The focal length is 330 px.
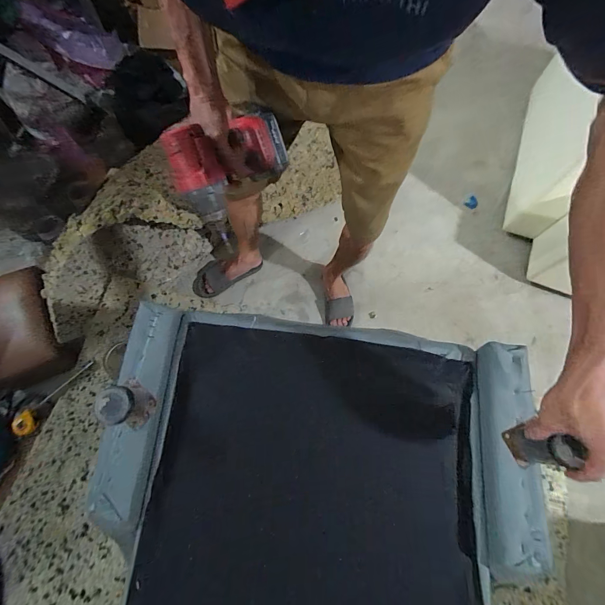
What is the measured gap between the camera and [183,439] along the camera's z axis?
1.825ft

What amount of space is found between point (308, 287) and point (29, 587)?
1219 mm

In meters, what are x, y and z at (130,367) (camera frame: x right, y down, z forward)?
(-0.286, 0.108, 0.540)

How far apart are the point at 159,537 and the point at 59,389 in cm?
81.0

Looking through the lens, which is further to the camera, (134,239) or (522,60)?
(522,60)

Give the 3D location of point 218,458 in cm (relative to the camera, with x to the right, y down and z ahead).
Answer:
(-14.4, 26.8, 55.8)

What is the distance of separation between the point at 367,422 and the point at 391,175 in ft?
1.532

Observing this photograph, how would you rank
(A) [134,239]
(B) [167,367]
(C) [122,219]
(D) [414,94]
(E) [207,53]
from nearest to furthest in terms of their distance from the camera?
1. (E) [207,53]
2. (D) [414,94]
3. (B) [167,367]
4. (C) [122,219]
5. (A) [134,239]

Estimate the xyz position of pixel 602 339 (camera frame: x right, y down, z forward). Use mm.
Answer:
(298, 36, 324)

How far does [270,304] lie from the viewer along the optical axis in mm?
1237

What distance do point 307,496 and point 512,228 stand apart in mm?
1335

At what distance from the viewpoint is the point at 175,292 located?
3.799 ft

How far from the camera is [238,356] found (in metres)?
0.601

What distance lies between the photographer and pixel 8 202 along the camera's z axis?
117.9cm

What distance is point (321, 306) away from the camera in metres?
1.237

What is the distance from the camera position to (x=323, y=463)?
567mm

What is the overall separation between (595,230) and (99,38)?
5.876 ft

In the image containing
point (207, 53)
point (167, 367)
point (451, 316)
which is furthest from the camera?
point (451, 316)

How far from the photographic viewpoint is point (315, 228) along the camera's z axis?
1.357 meters

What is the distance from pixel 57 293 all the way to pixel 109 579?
84.1cm

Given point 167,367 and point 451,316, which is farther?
point 451,316

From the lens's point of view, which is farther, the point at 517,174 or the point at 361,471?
the point at 517,174

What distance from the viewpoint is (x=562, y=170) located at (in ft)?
4.020
